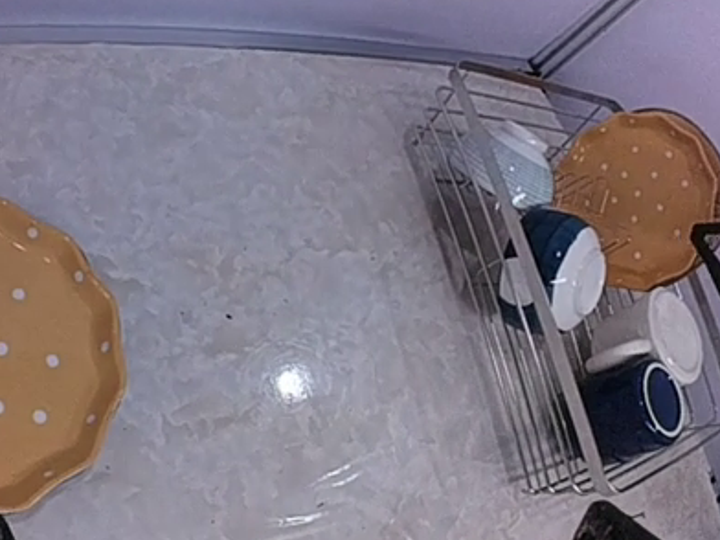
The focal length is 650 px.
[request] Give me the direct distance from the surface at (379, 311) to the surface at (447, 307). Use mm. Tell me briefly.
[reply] Around 79 millimeters.
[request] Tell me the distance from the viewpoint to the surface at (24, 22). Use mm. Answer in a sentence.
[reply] It's 475 millimeters away.
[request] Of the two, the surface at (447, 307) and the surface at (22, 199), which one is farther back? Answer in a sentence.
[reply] The surface at (447, 307) is more distant.
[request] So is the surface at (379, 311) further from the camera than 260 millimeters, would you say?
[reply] Yep.
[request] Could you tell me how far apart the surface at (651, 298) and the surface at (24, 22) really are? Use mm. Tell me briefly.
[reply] Around 629 millimeters, point to point.
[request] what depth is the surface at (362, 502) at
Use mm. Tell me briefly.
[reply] Estimated at 459 millimeters.
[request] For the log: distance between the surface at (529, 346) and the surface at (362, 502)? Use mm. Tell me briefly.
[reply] Around 255 millimeters, point to point.
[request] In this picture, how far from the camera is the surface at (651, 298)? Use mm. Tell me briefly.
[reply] Maybe 593 millimeters.
